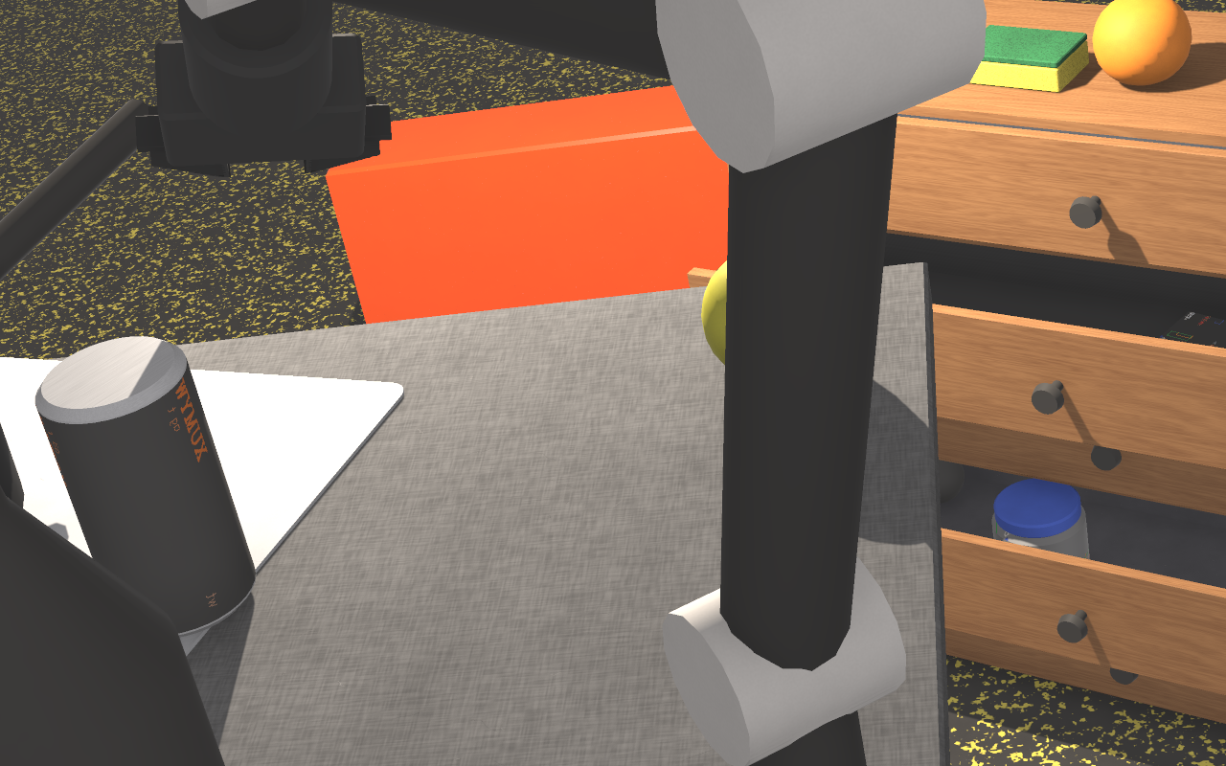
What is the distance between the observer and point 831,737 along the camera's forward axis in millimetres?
701

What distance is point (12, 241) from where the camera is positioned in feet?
3.768

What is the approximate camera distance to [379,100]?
3.879m

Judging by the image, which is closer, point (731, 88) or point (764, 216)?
point (731, 88)

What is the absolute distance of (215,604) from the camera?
3.244ft

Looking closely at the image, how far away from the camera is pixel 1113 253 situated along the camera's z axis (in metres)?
1.935

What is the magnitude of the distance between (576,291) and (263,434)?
4.840 ft

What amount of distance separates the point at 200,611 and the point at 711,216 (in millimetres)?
1595

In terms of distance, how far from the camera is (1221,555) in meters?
2.164

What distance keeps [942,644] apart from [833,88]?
1.499ft

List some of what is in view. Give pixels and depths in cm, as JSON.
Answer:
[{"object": "can", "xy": [147, 477], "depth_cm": 94.9}]

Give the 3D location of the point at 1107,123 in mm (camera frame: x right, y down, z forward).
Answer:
(416, -218, 1886)

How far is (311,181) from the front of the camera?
3640 mm

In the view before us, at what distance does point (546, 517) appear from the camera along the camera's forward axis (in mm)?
1026

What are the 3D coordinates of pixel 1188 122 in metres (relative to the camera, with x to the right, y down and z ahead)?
(0.477, -0.216, 1.862)

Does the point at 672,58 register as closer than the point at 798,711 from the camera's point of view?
Yes

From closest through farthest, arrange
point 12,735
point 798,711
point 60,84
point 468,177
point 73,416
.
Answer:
point 12,735, point 798,711, point 73,416, point 468,177, point 60,84

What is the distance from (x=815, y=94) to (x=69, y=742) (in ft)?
0.784
